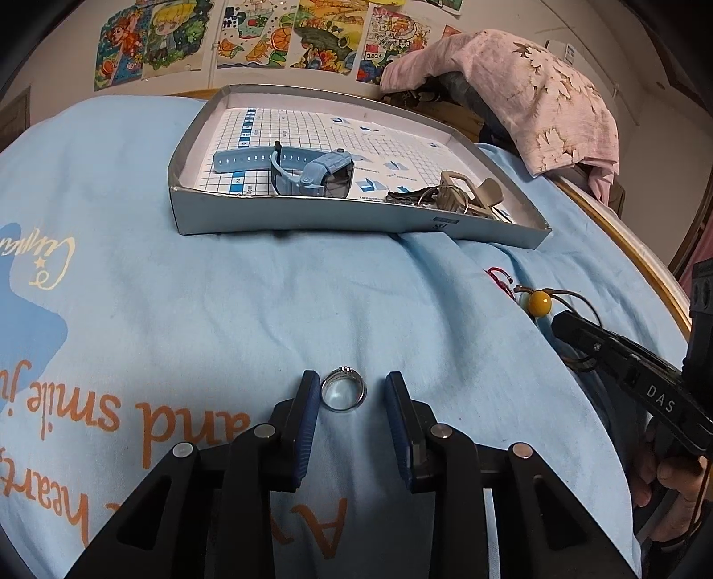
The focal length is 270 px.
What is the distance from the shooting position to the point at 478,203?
20.8 cm

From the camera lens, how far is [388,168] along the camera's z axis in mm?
246

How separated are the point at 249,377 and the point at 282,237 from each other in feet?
0.309

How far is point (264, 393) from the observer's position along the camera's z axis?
0.094 m

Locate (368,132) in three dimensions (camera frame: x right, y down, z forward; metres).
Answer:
(0.020, -0.224, 0.294)

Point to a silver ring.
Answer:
[343,408]

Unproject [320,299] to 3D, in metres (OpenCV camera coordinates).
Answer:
(-0.015, -0.005, 0.131)

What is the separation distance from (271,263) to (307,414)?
0.086m

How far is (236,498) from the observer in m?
0.050

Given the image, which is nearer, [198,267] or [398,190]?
[198,267]

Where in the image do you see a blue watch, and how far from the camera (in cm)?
(311,174), 14.5 cm

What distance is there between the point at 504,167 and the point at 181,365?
48.6 cm

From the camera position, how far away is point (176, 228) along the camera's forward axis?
0.138 m

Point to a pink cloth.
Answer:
[535,89]

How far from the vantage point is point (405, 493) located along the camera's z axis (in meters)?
0.088

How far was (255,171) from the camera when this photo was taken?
0.188 metres

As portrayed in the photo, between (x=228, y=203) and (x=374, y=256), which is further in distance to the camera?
(x=374, y=256)

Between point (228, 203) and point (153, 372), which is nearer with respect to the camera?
point (153, 372)

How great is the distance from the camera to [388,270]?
156 millimetres

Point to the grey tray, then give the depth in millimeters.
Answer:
(311, 214), 154 millimeters

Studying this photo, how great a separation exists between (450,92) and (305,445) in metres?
0.861
